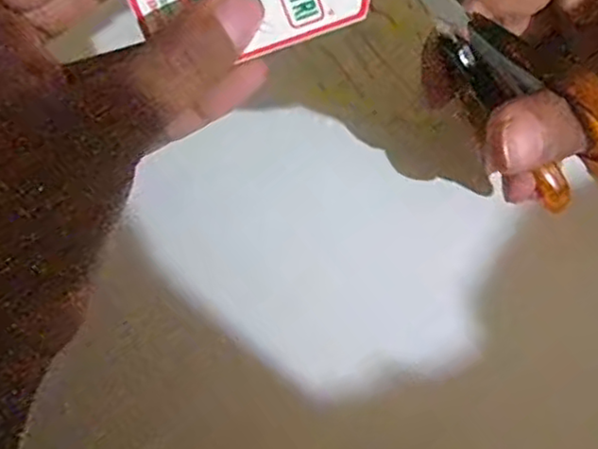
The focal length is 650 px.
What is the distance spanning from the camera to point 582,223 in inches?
10.05

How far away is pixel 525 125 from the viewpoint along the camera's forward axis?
0.526 ft

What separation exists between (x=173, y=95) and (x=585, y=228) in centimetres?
16.8

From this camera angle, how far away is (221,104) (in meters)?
0.20

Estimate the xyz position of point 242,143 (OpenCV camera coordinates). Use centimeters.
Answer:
(-2.4, -3.6, 29.4)

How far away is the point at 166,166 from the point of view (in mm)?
275

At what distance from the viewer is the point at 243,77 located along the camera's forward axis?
0.20 meters

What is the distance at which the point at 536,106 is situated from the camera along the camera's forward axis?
0.537 feet

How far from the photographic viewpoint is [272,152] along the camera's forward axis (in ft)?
0.98

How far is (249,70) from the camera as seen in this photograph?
0.20 metres

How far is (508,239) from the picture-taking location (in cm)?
26.2

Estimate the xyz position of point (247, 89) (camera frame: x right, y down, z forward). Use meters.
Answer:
(-0.015, -0.042, 0.201)

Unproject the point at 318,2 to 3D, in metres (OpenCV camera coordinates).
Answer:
(0.006, -0.067, 0.195)
